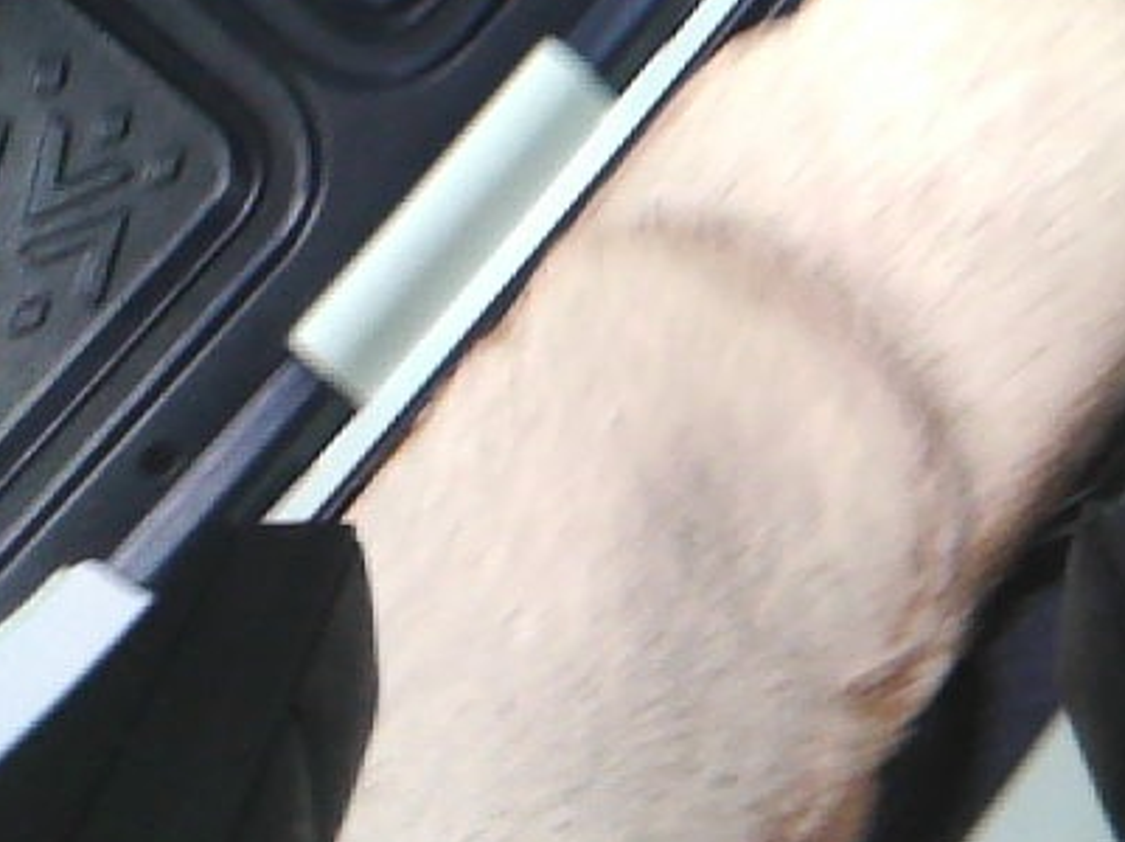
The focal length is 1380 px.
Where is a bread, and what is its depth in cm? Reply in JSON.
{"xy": [834, 413], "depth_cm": 19.1}
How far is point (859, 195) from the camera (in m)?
0.23
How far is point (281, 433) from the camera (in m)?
0.27
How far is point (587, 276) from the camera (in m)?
0.22
